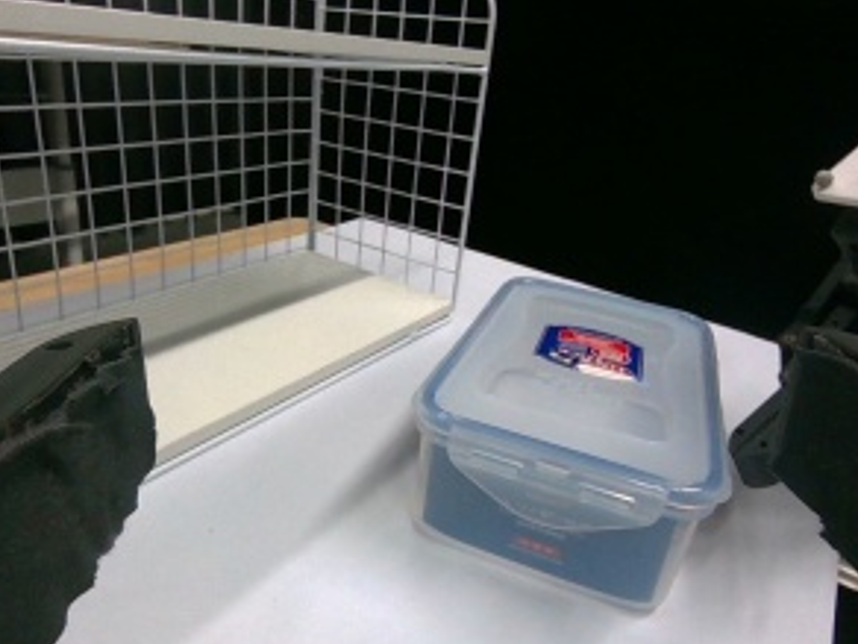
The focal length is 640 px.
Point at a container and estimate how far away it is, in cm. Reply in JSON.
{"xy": [574, 413], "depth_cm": 27.2}
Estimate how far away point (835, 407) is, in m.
0.077
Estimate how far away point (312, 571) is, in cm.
26.2
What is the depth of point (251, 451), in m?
0.332
